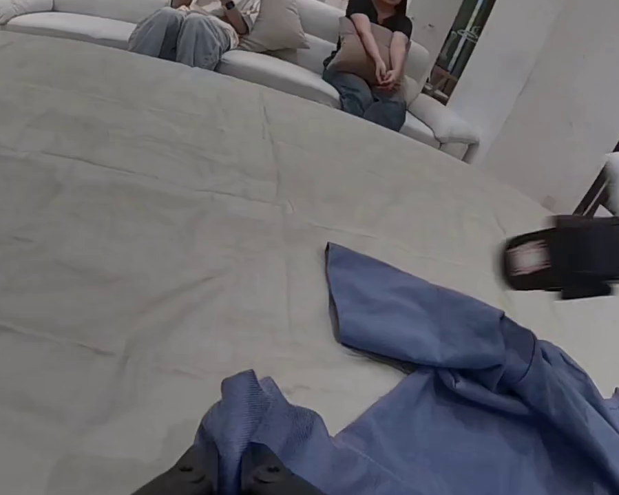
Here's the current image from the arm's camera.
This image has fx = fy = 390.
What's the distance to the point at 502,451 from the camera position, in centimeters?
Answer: Looks like 22.0 centimeters.
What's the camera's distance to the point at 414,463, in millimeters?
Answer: Approximately 189 millimeters.
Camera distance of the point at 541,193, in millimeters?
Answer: Approximately 2000 millimeters.
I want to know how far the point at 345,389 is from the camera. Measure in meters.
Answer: It's 0.251 meters away.
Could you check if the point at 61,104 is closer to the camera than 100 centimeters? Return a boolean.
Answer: true
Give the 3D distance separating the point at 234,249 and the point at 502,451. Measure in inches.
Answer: I'd say 10.0 inches.
